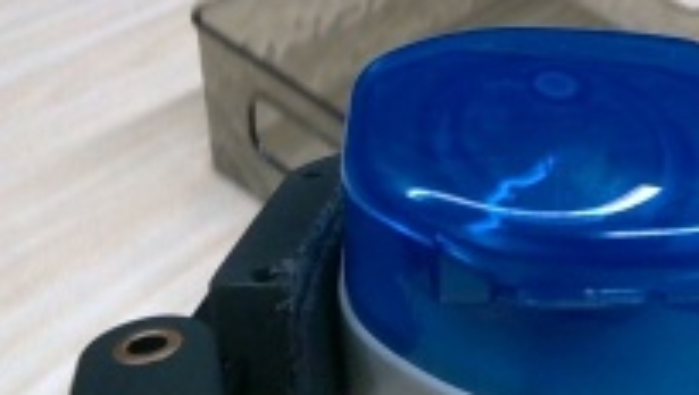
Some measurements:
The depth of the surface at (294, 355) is 75 millimetres.
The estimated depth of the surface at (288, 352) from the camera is 74 millimetres.
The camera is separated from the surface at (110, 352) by 71 millimetres.
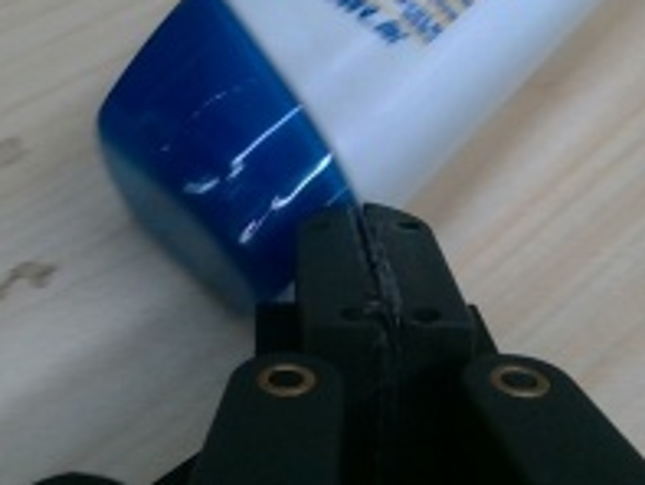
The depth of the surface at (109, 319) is 126 millimetres.
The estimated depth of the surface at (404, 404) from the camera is 79 millimetres.
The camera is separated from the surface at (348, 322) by 77 millimetres.
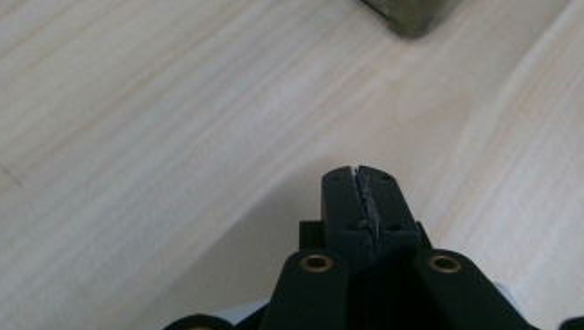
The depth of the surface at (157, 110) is 129 millimetres.
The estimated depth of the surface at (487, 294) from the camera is 61 millimetres.
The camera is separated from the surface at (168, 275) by 113 millimetres.
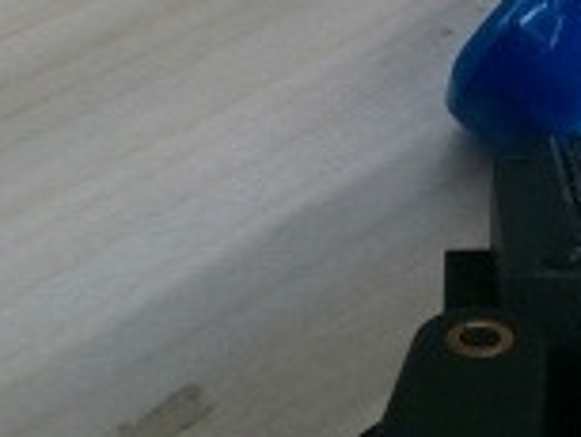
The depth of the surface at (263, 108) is 138 millimetres.
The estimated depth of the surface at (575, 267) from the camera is 74 millimetres.
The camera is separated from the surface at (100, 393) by 132 millimetres.
